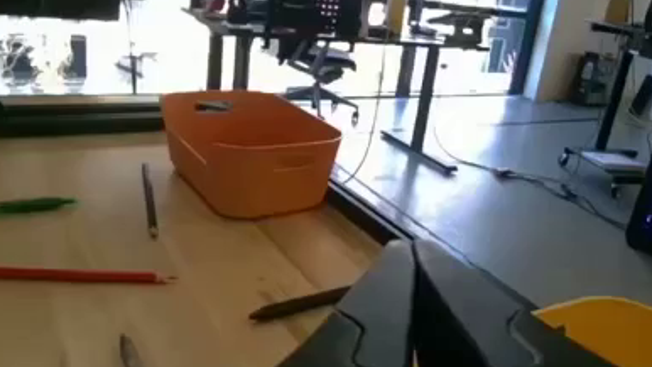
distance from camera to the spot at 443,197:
296 centimeters
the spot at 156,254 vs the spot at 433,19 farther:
the spot at 433,19
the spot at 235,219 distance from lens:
54 centimeters
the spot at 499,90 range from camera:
540 centimeters
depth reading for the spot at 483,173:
339 centimeters
